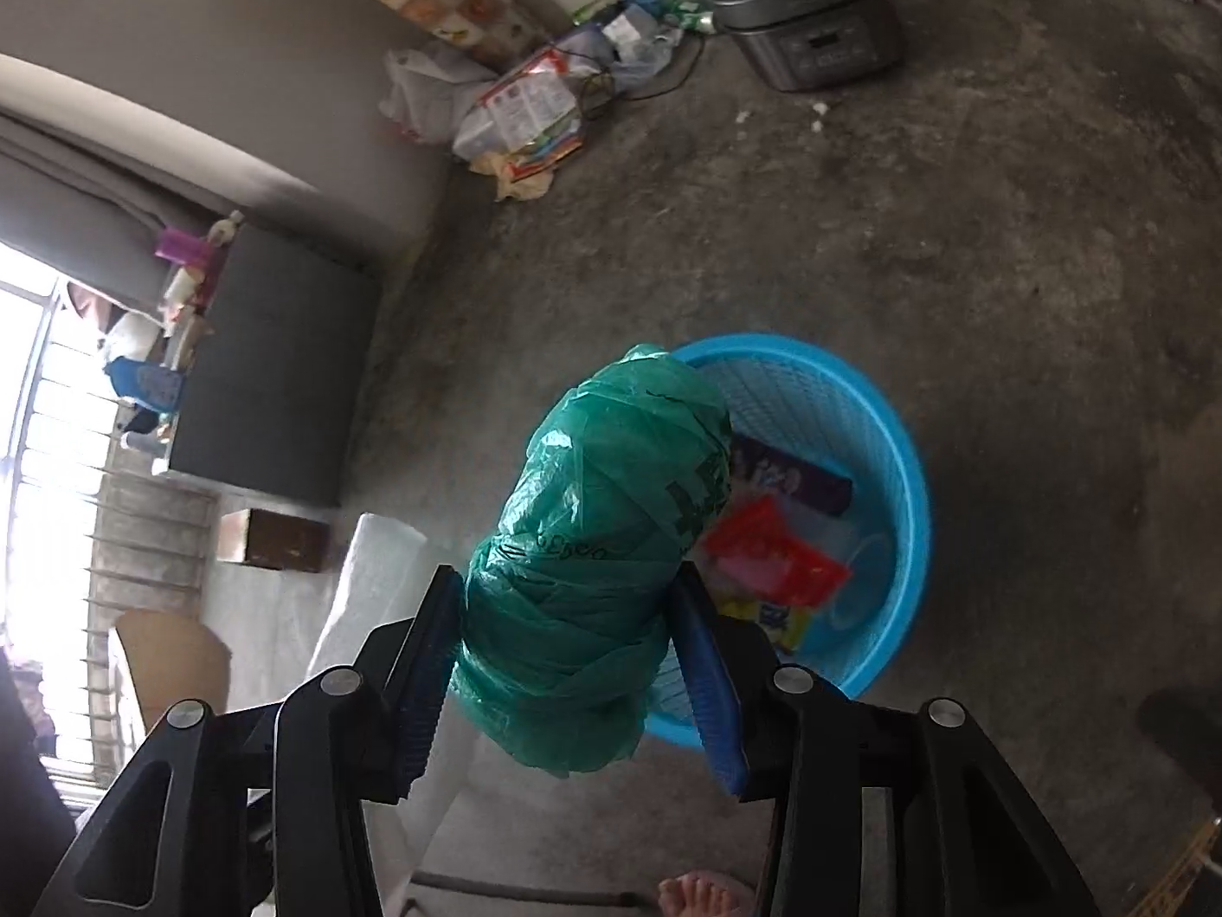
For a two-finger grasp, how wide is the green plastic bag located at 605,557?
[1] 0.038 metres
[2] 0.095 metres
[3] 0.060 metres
1
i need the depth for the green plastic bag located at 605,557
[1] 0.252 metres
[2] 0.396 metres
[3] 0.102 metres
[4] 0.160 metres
3
